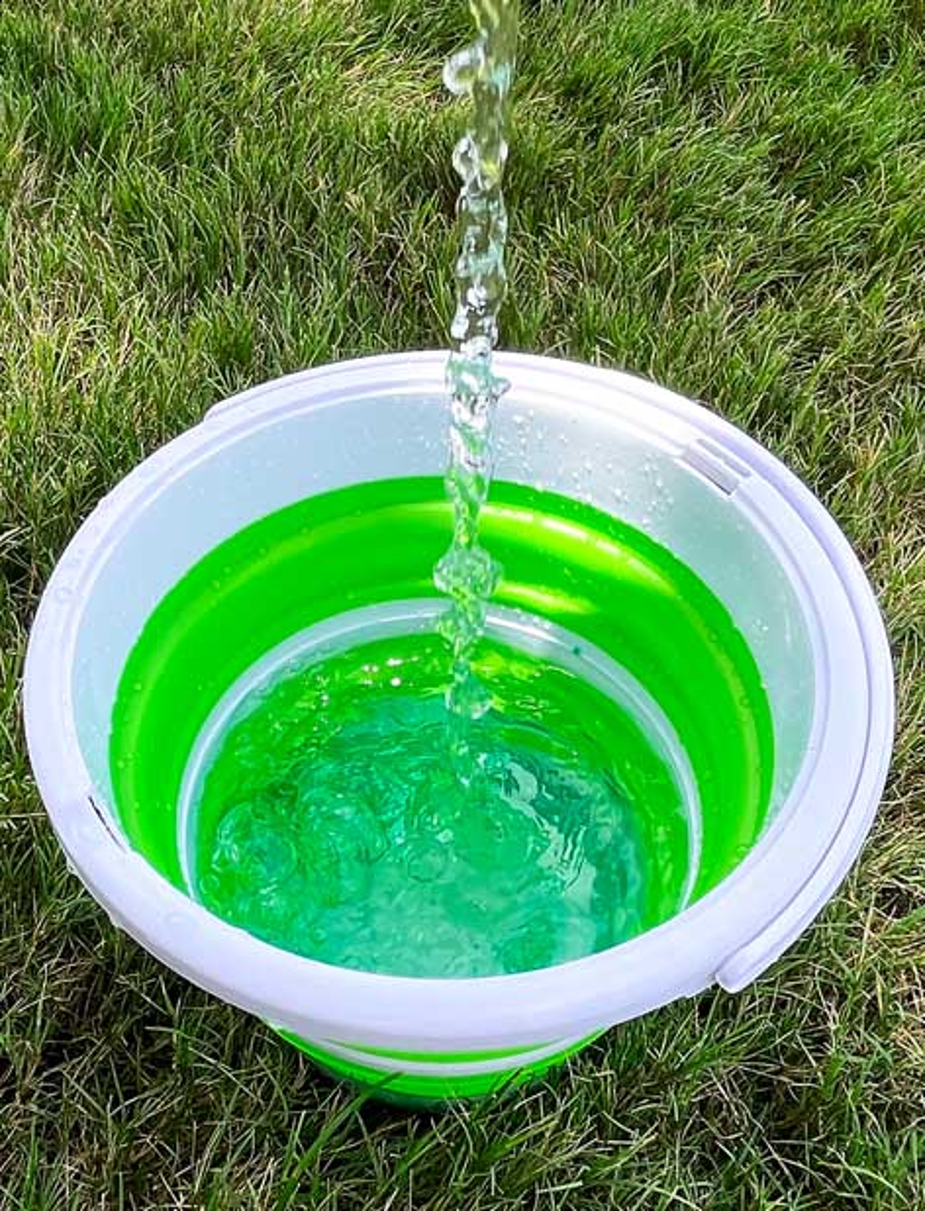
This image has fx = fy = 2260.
[request] Tell me: the spot at (x=183, y=584) or the white bucket rim, which is nearer the camera?
[reply] the white bucket rim
[request] What's the depth to the spot at (x=782, y=657)? Roughly is fine. Don't use digits.
[reply] eighty-five centimetres
[request] What's the camera's distance to the spot at (x=451, y=1010)? Roughly is fine. Don't use digits.
[reply] seventy-two centimetres
[request] Camera distance of the spot at (x=829, y=853)? Roughly is fine. Don't use digits.
[reply] seventy-six centimetres
[request] how far apart the white bucket rim at pixel (x=541, y=992) and the spot at (x=782, y=657)
Roughly is fine. Don't use digits.
[reply] nineteen centimetres
[request] What's the straight distance from the spot at (x=829, y=853) over to the spot at (x=183, y=584)? Roughly is fine. Don't use digits.
[reply] twenty-nine centimetres
